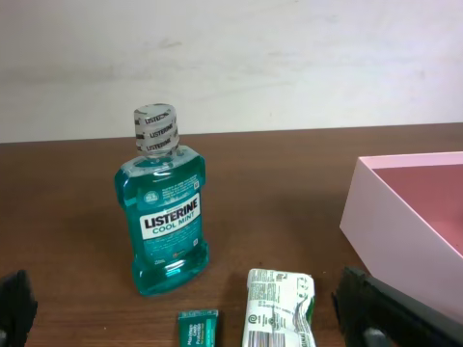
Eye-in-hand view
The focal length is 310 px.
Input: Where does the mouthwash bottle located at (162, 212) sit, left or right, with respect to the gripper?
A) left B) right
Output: A
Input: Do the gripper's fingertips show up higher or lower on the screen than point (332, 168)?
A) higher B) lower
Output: B
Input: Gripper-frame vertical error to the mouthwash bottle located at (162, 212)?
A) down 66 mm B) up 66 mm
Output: A
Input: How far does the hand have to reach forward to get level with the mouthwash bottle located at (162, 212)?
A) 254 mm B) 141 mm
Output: B
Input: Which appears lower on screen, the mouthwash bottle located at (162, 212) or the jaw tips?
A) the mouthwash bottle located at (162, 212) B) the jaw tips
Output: B
